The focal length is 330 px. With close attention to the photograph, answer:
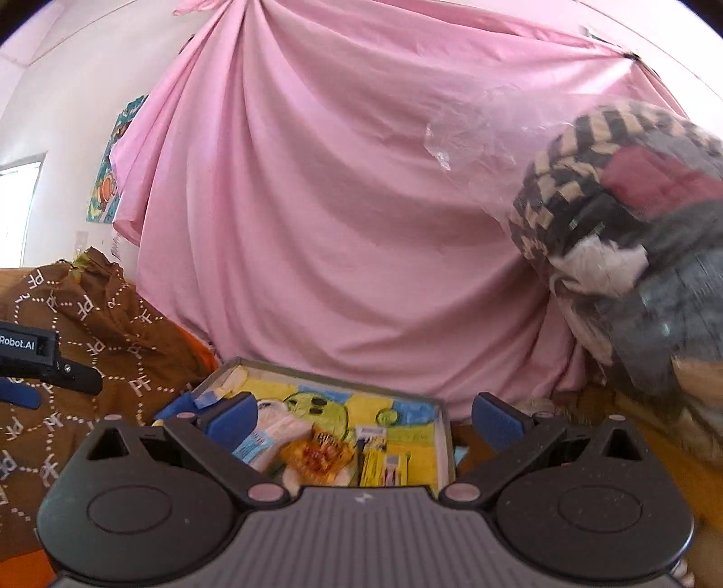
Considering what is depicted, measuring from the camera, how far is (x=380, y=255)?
1.772ft

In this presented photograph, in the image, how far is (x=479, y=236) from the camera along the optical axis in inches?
20.78

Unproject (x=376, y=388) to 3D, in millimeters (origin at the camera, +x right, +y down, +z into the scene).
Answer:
(18, 115, 516)

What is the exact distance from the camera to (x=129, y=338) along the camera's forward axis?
0.372 m

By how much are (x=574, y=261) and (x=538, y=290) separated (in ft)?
0.765

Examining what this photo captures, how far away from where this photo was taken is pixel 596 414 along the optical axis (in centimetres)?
43.6

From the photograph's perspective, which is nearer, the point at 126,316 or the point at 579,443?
the point at 579,443

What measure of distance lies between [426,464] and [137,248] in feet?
2.300

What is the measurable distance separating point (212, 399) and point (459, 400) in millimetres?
371

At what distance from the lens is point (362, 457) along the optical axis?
1.225ft

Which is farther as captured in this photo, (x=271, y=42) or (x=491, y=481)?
(x=271, y=42)

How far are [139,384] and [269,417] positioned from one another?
0.183 m

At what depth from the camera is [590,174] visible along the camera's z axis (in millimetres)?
264

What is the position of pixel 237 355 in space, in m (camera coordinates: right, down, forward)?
(-0.217, 0.070, 0.539)

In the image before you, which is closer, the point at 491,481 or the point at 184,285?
the point at 491,481

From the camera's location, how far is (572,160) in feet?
0.919

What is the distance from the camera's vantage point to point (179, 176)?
53.6 centimetres

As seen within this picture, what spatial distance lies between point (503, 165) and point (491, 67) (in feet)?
1.055

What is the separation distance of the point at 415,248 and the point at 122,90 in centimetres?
99.6

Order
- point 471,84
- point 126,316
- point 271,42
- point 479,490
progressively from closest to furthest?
point 479,490 < point 126,316 < point 471,84 < point 271,42

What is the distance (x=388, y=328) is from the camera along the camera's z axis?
0.514 metres

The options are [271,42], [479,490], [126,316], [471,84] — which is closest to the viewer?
[479,490]

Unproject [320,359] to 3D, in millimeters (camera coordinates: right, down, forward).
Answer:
(-71, 72, 525)
